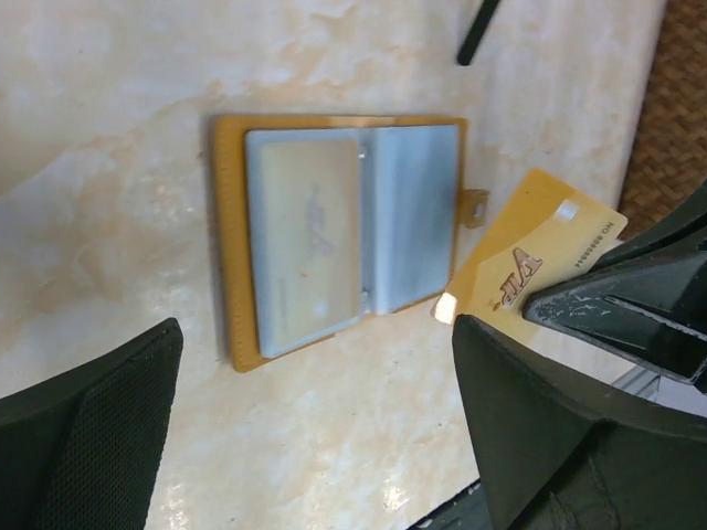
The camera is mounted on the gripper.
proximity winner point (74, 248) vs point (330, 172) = Point (74, 248)
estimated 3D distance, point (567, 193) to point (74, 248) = 20 cm
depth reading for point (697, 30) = 47 cm
